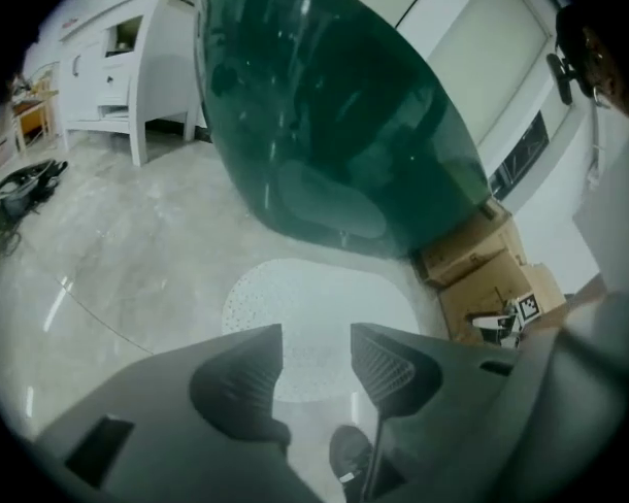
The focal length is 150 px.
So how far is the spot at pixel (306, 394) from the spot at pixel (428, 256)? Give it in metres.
roughly 0.848 m

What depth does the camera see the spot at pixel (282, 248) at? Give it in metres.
roughly 0.479 m

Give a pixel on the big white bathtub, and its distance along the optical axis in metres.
not found

